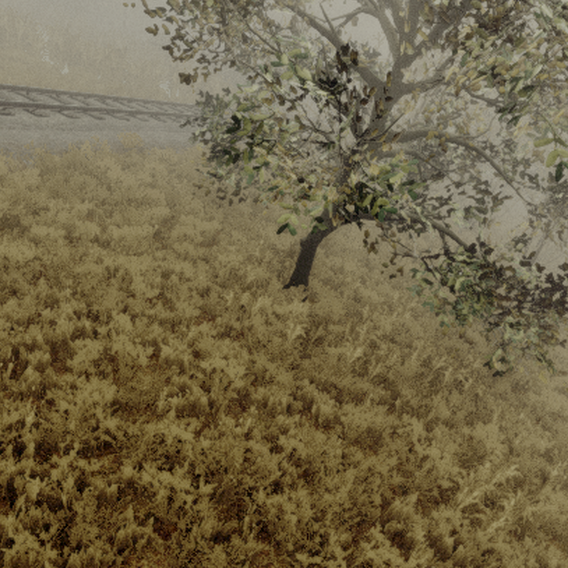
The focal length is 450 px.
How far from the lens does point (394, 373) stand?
723 cm

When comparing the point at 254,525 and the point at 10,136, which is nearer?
the point at 254,525

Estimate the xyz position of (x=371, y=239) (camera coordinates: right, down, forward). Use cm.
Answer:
(274, -137, 1357)

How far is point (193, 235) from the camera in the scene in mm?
9269

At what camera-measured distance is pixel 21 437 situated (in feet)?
15.0

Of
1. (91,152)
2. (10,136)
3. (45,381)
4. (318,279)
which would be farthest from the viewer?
(91,152)

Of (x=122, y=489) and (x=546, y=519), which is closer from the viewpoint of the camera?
(x=122, y=489)

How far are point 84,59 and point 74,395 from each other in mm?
22987

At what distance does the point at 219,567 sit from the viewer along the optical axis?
3.66m

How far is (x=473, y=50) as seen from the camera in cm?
398

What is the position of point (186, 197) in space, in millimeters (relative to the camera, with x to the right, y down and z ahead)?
(-2399, -2157, 11369)

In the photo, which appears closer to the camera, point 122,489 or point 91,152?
point 122,489

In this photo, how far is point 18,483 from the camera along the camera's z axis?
13.1 feet

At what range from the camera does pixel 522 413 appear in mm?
7375

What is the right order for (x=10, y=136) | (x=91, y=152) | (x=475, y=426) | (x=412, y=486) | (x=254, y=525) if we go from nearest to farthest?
1. (x=254, y=525)
2. (x=412, y=486)
3. (x=475, y=426)
4. (x=10, y=136)
5. (x=91, y=152)

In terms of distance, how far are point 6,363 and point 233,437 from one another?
2.88 m

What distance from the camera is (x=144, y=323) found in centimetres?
633

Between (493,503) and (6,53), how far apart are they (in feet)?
78.5

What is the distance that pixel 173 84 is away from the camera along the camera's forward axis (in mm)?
26725

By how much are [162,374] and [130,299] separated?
4.58ft

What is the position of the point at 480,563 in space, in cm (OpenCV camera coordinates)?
(215, 303, 469)

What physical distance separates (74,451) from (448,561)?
3.87 meters

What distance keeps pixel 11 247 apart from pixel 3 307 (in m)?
1.10
